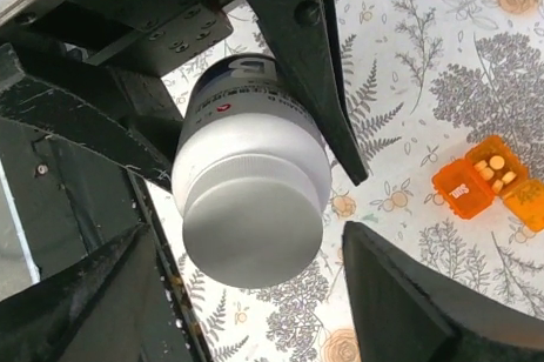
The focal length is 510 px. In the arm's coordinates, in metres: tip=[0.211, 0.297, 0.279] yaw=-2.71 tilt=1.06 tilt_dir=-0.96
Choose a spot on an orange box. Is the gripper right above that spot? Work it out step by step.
Orange box: at (530, 199)
Where the gripper would land: (247, 231)
Gap right in the picture ≈ 0.124 m
Gap up in the picture ≈ 0.028 m
Picture right, in the arm's axes = (cos(yaw), sin(yaw)) = (cos(-2.71), sin(-2.71)) = (-0.908, -0.418)
Picture up, in the arm's axes = (-sin(yaw), cos(yaw)) = (0.418, -0.908)
Move = gap right × picture right + gap up × picture up = 0.124 × (-0.908, -0.418) + 0.028 × (0.418, -0.908) = (-0.101, -0.077) m
Goal = tip + move = (0.211, 0.297) + (-0.101, -0.077) = (0.110, 0.220) m
Length of the move = √((-0.101)² + (-0.077)²) = 0.127 m
Lined up (within 0.02 m)? 0.127 ≥ 0.02, so no
